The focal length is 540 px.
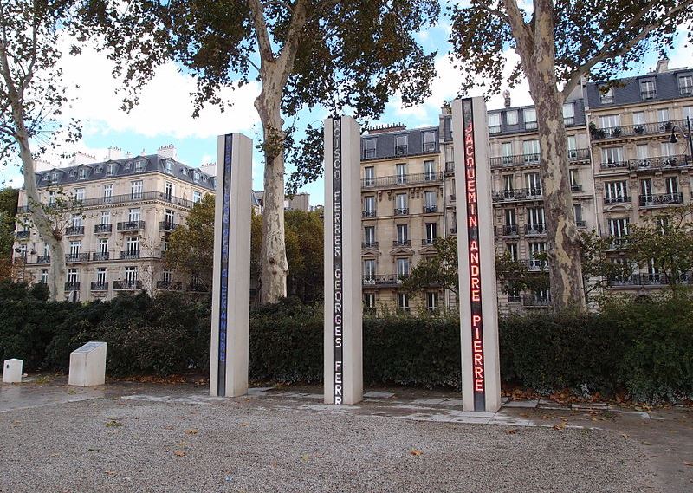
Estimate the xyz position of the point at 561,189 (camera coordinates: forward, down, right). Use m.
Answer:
(12.70, -1.35, 5.07)

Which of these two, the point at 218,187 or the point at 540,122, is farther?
the point at 540,122

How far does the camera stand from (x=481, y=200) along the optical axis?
8.91 m

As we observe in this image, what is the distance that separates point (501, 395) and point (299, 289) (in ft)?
154

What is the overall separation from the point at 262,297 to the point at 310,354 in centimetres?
345

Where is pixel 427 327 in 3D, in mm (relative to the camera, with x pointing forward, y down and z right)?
(11242, 1680, 1689)

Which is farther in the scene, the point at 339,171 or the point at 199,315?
the point at 199,315

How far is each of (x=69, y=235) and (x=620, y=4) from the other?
190ft

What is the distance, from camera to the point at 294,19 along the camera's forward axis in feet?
53.8

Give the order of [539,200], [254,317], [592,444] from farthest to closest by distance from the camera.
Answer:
[539,200], [254,317], [592,444]

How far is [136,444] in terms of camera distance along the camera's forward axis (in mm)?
6043

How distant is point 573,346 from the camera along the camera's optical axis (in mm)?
10016

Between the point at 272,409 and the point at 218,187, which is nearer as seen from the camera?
the point at 272,409

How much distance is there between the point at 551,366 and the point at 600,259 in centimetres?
2446

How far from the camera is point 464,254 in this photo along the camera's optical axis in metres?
8.91

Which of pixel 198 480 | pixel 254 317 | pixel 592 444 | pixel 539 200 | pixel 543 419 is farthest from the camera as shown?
pixel 539 200

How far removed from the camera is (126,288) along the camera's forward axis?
53.6 metres

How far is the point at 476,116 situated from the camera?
364 inches

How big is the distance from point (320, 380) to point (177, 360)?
3.80 m

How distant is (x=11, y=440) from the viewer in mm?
6316

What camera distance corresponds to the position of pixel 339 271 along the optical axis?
383 inches

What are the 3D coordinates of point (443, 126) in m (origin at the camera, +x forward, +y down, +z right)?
(50.94, -11.37, 9.12)

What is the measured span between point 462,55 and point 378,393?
11.6 meters
